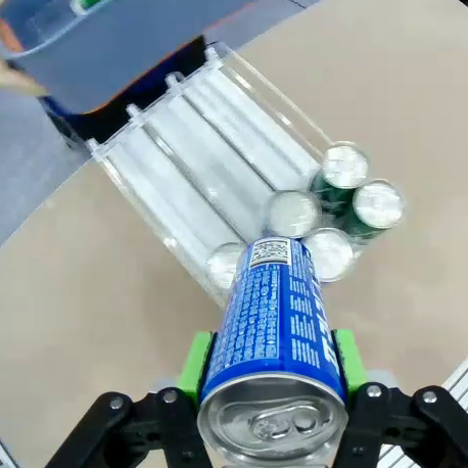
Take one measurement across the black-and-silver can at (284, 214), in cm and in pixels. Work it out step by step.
Physical size ≈ 5.2 cm
Edges: (266, 214), (320, 214)
Apparent size = 320 - 266 = 54 px
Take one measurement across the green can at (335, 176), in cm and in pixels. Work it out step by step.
Physical size ≈ 4.0 cm
Edges: (321, 167), (354, 188)
Apparent size = √((354 - 321)² + (188 - 167)²) = 39 px
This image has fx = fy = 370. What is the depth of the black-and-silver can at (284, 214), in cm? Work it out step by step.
Depth = focal length · physical size / apparent size = 370 · 5.2 / 54 = 35.6 cm
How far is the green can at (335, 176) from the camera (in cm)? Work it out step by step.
Depth = focal length · physical size / apparent size = 370 · 4.0 / 39 = 37.9 cm
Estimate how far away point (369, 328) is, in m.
0.47
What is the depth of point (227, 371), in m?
0.11
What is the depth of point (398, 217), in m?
0.36
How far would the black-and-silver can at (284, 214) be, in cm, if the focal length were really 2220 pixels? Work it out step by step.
Depth = focal length · physical size / apparent size = 2220 · 5.2 / 54 = 213.8 cm
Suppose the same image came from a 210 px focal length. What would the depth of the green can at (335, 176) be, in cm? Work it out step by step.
Depth = focal length · physical size / apparent size = 210 · 4.0 / 39 = 21.5 cm
